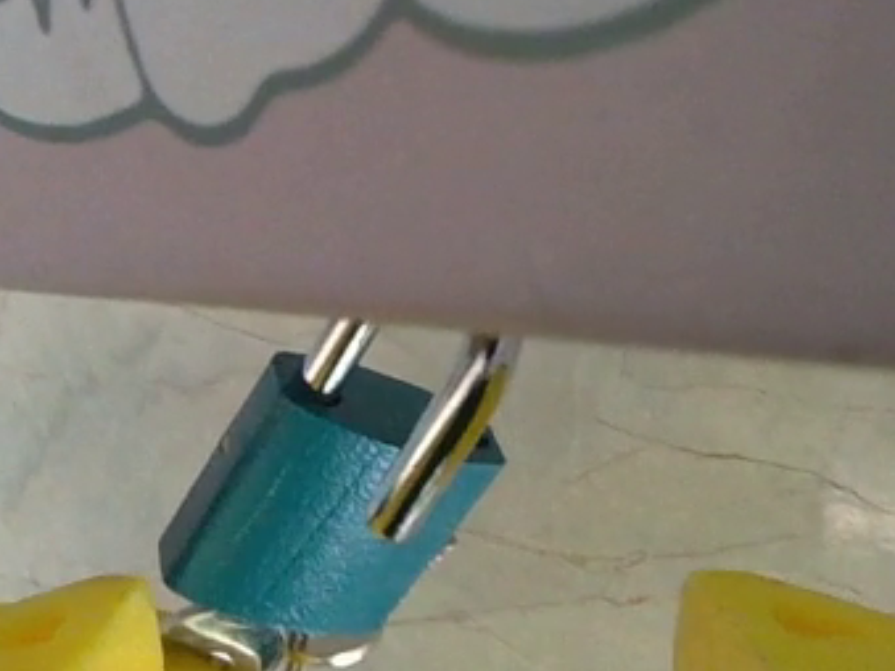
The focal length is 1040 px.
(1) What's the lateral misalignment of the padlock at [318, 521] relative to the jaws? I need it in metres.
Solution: 0.008 m to the left
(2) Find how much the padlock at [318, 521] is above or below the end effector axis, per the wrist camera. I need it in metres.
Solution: 0.010 m up
